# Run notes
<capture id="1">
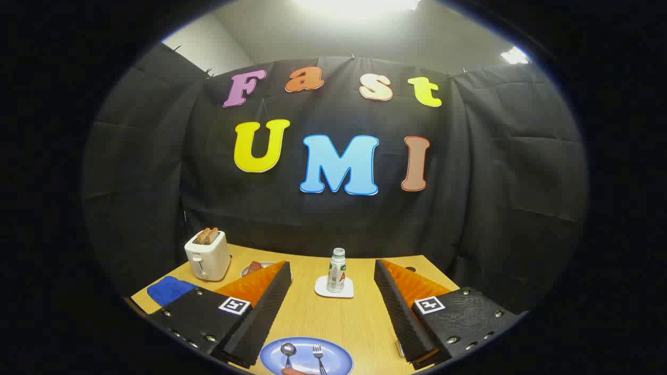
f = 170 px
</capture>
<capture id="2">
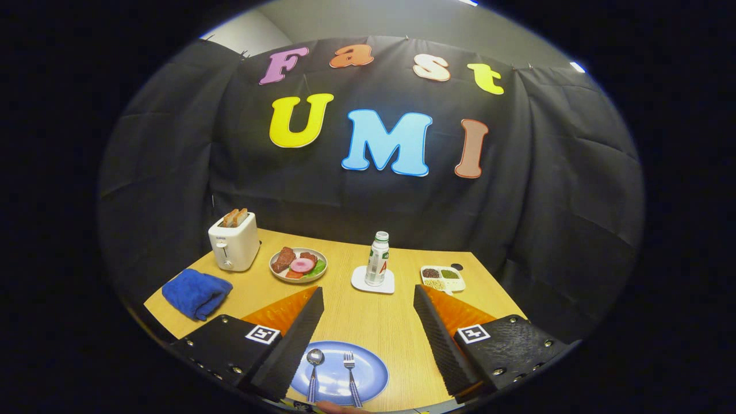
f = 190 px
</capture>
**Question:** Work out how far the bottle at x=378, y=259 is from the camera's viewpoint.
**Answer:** 20.7 inches.

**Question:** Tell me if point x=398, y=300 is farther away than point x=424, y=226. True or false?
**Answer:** False.

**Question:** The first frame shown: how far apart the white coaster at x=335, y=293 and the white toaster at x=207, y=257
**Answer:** 18.0 inches.

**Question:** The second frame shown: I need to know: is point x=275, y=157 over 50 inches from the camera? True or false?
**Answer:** False.

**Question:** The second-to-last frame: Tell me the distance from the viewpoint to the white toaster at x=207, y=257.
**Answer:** 16.5 inches.

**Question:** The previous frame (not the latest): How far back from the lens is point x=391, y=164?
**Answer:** 29.3 inches.

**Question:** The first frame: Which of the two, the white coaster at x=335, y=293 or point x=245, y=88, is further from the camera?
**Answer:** Point x=245, y=88.

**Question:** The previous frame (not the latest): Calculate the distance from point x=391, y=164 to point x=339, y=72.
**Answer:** 23.5 inches.

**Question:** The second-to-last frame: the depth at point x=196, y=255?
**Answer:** 15.8 inches.

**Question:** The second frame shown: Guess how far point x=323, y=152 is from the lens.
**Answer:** 27.3 inches.

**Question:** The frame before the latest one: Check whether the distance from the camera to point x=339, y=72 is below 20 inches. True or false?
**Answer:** False.

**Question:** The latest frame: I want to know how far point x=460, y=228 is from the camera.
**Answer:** 30.8 inches.

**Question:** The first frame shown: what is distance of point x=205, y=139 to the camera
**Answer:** 28.7 inches.

